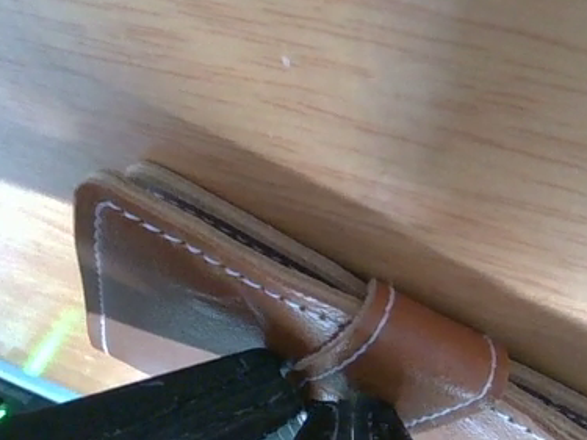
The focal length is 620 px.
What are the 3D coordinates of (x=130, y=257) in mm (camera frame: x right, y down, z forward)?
(-24, 6, 93)

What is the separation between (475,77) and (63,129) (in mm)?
67

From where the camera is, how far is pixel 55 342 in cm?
24.8

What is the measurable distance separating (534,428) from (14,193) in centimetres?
10.7

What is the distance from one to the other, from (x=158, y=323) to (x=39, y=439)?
1.28 inches

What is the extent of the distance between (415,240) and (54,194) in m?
0.074

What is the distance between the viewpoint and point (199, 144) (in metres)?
0.084

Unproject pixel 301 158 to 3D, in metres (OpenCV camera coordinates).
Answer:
(0.001, -0.008, 0.077)

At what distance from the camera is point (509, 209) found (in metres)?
0.067

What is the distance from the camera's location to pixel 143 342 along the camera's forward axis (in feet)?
0.396

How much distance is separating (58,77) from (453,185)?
55mm

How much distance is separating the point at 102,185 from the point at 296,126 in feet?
0.094

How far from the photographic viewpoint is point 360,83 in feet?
0.202

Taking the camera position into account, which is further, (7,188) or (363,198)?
(7,188)

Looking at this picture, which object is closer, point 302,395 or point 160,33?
point 160,33

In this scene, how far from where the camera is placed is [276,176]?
82 mm

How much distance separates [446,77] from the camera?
0.056m

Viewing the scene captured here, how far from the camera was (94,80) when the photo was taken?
8.2 centimetres

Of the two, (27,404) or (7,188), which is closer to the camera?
(7,188)

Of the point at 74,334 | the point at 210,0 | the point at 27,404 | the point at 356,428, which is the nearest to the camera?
the point at 210,0

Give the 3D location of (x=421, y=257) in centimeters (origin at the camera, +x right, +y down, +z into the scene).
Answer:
(1.8, 0.5, 8.3)

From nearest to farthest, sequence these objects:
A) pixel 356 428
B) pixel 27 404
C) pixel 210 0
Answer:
pixel 210 0
pixel 356 428
pixel 27 404

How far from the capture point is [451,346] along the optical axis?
0.079m
